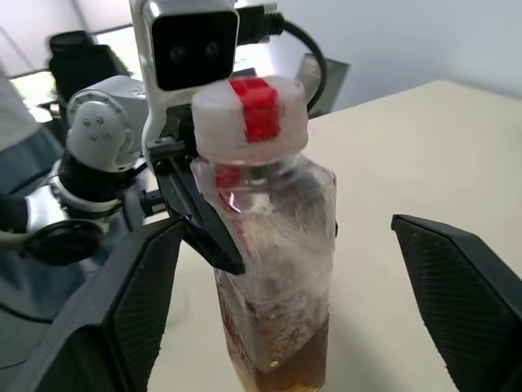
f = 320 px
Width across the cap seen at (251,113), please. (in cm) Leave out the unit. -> 3.6
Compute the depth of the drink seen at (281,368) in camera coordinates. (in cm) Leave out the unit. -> 16.2
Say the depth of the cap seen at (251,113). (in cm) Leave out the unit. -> 9.2
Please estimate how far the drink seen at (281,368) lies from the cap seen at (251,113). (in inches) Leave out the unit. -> 5.2
